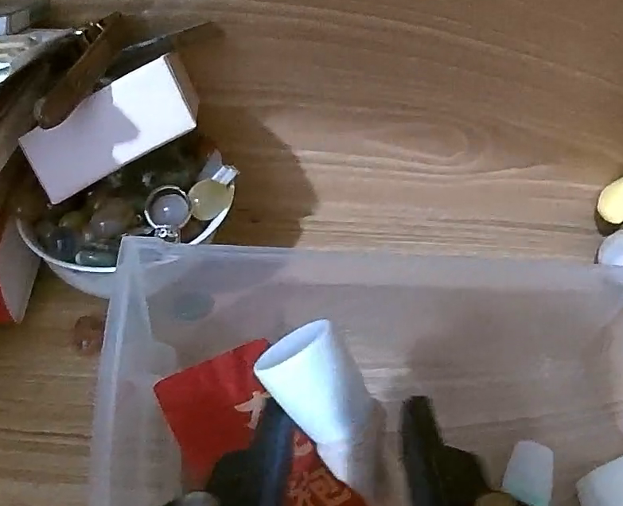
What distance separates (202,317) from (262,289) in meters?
0.029

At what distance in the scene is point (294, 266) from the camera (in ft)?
0.590

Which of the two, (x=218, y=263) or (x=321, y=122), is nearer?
(x=218, y=263)

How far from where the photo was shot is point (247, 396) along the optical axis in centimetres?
18.6

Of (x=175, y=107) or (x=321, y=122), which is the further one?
(x=321, y=122)

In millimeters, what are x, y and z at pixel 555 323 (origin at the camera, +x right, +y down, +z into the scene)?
(130, 36, 236)

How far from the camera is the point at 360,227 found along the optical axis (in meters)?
0.329

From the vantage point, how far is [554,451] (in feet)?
0.703

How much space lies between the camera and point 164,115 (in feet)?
0.610

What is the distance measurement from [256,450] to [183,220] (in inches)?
5.31

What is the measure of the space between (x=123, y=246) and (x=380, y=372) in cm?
13.5

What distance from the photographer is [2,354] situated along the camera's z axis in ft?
0.674

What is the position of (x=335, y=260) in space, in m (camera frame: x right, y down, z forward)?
(0.009, 0.003, 0.179)

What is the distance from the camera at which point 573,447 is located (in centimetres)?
21.7

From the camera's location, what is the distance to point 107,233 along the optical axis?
19.4 centimetres

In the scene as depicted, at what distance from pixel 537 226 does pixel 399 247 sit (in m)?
0.121

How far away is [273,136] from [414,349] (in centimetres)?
14.5

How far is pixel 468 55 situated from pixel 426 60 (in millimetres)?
26

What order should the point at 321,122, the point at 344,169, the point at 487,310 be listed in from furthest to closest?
the point at 344,169, the point at 321,122, the point at 487,310

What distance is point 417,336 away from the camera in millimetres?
222

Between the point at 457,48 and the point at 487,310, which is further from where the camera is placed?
the point at 457,48

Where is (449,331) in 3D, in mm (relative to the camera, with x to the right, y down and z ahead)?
(65, 37, 224)

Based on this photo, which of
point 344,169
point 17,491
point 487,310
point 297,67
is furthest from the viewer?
point 344,169
